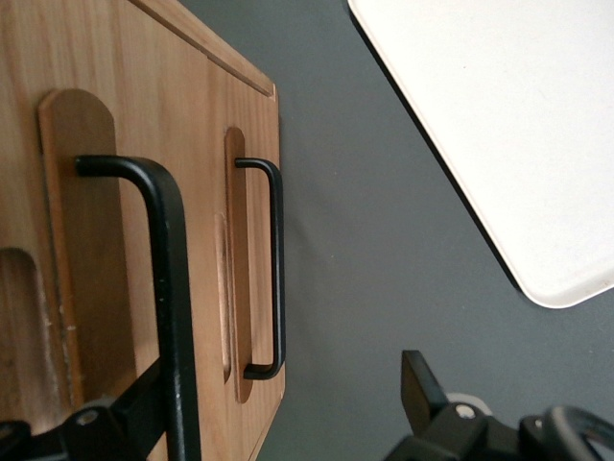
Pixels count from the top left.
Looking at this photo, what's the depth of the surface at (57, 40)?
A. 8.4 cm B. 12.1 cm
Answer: B.
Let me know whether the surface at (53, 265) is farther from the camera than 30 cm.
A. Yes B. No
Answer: B.
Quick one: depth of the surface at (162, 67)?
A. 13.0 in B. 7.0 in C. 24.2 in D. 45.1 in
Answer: B.
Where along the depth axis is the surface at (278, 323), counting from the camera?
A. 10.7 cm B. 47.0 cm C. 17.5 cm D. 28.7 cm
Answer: D.
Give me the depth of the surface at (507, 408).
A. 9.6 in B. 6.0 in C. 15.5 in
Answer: C.
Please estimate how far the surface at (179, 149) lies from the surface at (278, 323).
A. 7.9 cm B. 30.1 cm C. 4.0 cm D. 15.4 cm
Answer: D.
